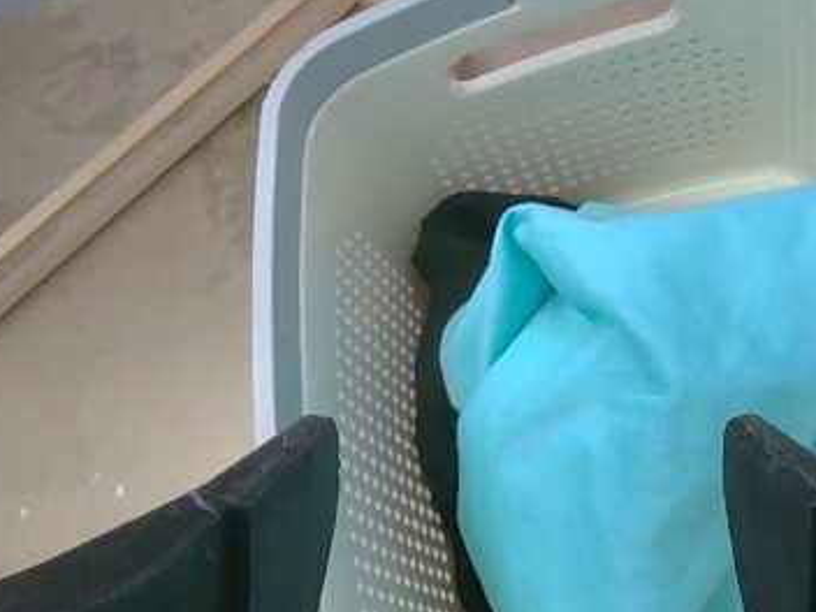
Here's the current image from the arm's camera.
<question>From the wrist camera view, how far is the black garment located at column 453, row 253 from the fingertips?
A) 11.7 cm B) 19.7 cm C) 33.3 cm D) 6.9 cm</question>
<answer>C</answer>
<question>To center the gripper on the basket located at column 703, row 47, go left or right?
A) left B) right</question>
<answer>B</answer>
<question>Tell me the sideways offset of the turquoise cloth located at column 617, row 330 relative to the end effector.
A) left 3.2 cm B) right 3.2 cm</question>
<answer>B</answer>
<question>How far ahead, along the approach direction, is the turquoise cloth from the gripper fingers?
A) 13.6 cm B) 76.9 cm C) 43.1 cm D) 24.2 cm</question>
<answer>A</answer>
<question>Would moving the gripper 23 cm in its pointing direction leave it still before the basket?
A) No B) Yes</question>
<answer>B</answer>
